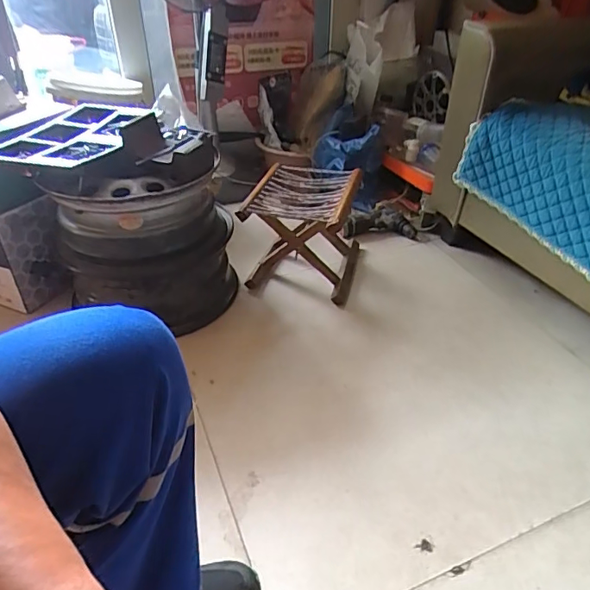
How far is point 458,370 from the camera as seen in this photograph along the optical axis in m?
1.066

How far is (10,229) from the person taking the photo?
104.6 centimetres

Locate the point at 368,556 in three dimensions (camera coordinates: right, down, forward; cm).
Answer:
(10.7, 38.1, 71.4)

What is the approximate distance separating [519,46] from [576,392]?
690mm

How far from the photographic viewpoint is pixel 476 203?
1135 mm

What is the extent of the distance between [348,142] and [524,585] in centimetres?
110.8

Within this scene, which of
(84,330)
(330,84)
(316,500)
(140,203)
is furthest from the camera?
(330,84)

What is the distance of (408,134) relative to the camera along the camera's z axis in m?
1.428

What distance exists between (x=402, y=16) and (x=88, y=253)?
107.0 centimetres

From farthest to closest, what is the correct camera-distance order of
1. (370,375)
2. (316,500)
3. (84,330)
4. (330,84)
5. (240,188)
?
(240,188)
(330,84)
(370,375)
(316,500)
(84,330)

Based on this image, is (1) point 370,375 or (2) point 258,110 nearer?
(1) point 370,375

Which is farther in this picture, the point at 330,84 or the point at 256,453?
the point at 330,84

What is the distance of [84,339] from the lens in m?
0.345

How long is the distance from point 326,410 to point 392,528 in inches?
10.84

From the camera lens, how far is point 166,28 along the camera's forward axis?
1489mm

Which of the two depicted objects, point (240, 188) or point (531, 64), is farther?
point (240, 188)

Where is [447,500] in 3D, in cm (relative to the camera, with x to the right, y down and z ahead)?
(25.2, 34.1, 81.4)

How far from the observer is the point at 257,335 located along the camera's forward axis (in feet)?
3.717

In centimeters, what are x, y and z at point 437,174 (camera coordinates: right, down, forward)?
(36.6, -30.9, 126.1)

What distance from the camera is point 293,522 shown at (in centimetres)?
78.4

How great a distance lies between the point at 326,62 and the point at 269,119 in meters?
0.250

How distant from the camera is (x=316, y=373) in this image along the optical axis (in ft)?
3.487

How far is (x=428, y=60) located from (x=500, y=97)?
13.73 inches
